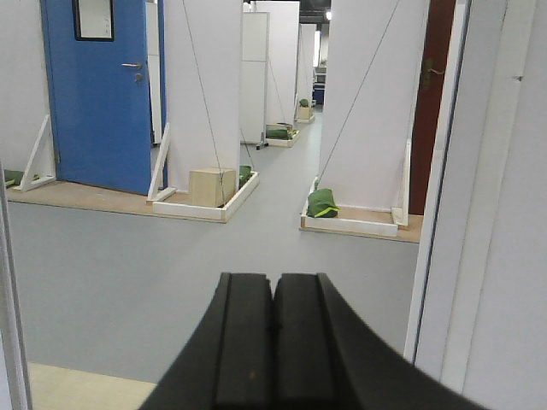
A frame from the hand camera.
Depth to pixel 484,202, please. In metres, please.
~0.48 metres.
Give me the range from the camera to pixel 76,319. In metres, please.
~1.77 metres.
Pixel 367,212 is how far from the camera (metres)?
~3.24 metres.
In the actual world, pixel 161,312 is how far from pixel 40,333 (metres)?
~0.46 metres.
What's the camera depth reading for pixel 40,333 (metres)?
~1.66 metres.
